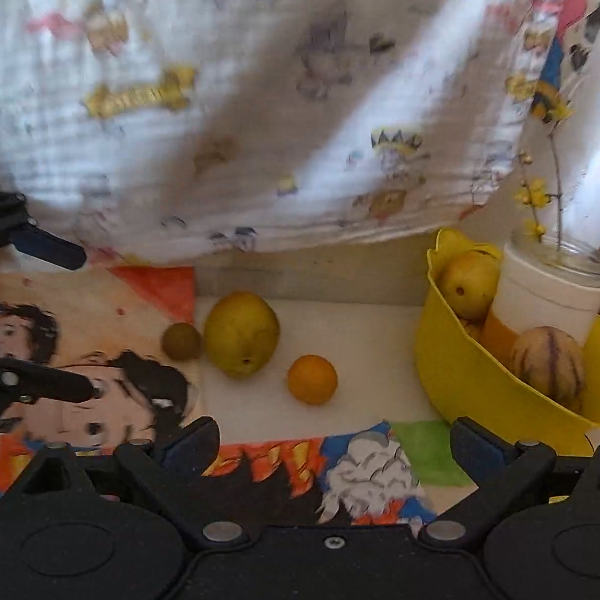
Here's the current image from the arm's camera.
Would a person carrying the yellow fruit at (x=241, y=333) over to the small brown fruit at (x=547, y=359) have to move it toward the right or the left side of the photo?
right
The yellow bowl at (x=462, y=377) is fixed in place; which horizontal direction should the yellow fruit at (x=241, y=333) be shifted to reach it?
right
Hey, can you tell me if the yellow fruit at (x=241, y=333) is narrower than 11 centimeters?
Yes.
